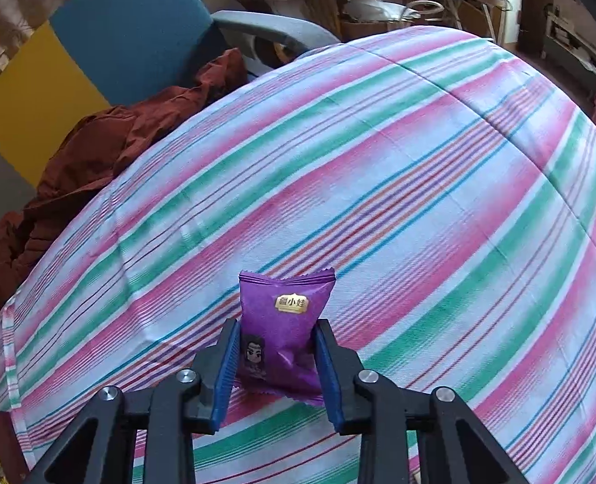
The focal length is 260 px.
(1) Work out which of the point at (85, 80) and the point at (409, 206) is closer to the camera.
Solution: point at (409, 206)
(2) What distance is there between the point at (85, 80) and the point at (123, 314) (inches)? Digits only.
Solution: 27.6
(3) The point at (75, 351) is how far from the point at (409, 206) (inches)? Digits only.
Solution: 11.9
